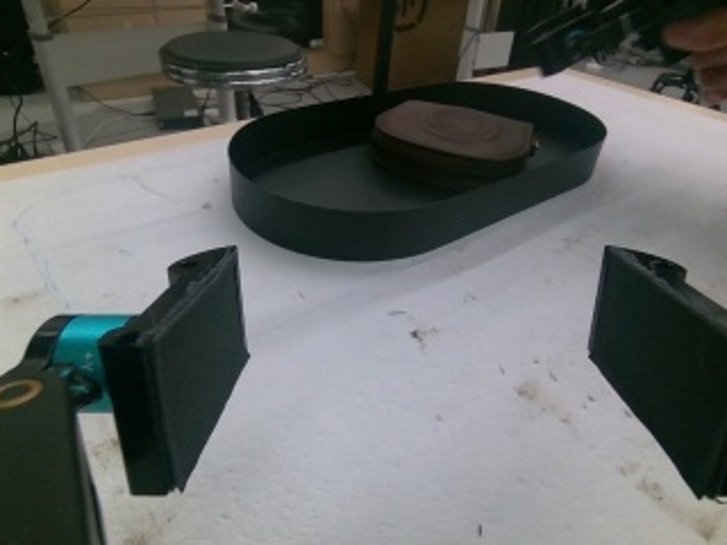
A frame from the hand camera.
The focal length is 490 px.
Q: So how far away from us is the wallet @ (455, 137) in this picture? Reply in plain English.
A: The wallet @ (455, 137) sits about 0.332 meters away.
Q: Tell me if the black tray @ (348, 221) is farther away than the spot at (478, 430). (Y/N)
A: Y
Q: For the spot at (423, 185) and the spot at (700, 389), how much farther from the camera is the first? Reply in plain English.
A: Roughly 0.261 meters.
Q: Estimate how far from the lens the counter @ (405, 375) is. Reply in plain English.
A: About 0.198 meters from the camera.
